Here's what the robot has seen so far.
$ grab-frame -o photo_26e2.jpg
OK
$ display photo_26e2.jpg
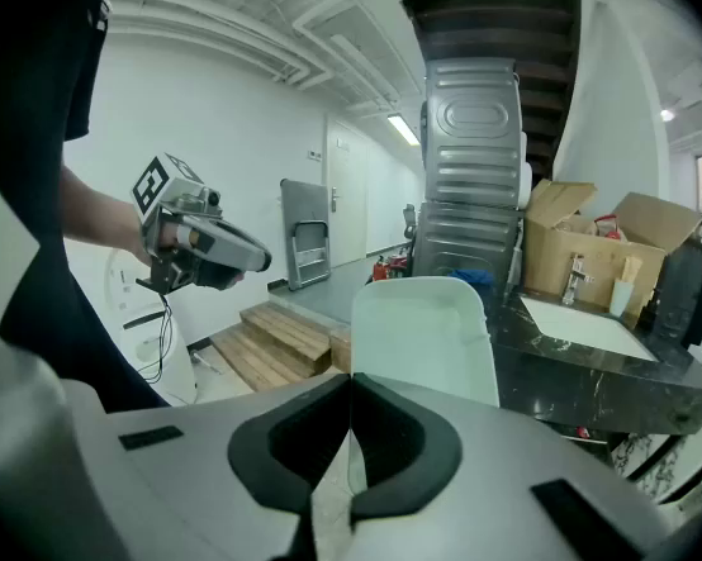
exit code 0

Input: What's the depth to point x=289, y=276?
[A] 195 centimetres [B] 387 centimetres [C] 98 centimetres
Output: [A]
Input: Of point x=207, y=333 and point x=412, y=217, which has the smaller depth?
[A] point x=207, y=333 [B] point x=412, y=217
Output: [A]
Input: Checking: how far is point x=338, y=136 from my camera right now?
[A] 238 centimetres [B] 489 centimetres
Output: [A]
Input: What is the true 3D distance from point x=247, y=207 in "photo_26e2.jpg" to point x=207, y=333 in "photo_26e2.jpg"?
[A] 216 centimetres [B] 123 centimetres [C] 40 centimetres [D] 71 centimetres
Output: [B]
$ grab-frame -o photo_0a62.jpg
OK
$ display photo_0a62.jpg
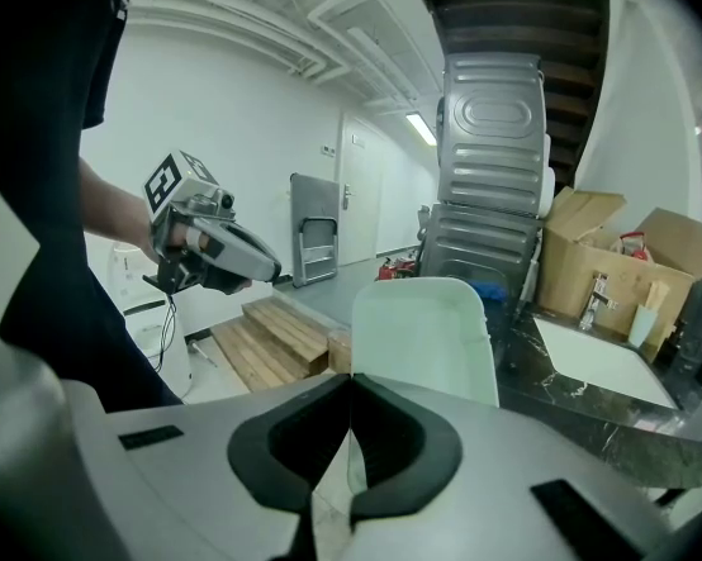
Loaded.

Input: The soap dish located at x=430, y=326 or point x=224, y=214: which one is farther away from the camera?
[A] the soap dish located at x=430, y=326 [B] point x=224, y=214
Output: [B]
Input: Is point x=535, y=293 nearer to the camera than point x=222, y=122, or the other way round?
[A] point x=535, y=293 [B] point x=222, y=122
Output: [A]
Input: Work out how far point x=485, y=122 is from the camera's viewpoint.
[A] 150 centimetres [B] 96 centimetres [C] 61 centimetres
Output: [C]
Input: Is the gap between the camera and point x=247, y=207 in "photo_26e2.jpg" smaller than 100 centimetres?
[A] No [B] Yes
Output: [A]
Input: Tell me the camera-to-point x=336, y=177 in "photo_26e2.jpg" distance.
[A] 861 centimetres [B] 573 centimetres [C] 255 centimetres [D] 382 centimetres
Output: [C]
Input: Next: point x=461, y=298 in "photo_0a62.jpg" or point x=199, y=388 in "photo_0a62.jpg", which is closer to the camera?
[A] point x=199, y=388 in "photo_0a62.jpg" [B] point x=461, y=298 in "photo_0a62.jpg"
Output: [B]
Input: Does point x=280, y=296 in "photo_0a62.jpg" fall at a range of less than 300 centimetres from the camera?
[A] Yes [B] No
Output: [A]
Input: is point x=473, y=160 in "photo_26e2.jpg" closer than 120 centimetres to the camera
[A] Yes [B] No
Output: [A]
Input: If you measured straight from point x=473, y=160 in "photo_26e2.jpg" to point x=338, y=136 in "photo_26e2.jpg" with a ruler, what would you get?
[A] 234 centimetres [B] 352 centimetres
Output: [A]
